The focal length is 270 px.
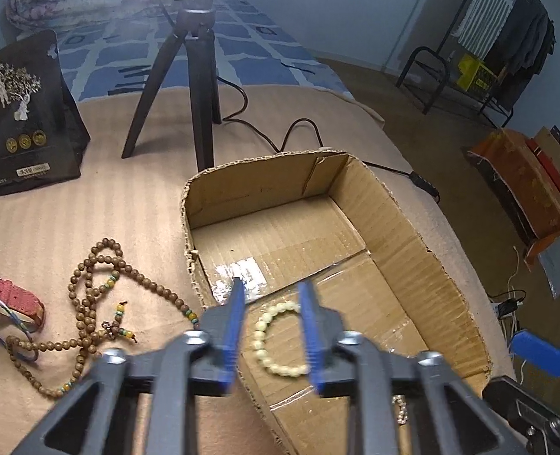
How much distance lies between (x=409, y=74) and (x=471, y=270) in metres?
2.095

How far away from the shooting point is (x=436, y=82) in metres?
1.811

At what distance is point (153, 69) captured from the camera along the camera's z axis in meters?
0.194

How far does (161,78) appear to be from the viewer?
7.99 inches

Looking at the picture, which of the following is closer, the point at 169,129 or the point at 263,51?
the point at 169,129

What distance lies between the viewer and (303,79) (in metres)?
0.492

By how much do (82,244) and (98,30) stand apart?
769mm

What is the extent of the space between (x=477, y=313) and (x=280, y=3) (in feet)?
5.431

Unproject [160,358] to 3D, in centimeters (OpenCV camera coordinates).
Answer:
(-3.4, 3.8, 6.6)

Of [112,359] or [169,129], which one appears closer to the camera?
[112,359]

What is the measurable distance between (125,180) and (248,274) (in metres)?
0.163

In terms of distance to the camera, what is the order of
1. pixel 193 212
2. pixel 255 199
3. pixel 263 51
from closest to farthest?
pixel 193 212
pixel 255 199
pixel 263 51

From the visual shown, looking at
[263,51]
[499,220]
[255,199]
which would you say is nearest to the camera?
[255,199]

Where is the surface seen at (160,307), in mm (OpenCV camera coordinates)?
(-93, 64, 189)

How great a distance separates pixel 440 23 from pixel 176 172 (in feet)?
7.676

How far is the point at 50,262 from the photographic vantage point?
17.4cm

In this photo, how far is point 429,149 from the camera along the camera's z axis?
119.2cm

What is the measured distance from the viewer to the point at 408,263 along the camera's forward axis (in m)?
0.228

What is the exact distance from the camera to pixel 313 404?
0.556ft

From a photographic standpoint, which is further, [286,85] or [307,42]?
[307,42]

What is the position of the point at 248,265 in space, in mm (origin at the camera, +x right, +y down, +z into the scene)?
(-26, 32, 222)

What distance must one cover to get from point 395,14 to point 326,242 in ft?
6.456

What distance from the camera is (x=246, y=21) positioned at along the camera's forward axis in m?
0.726
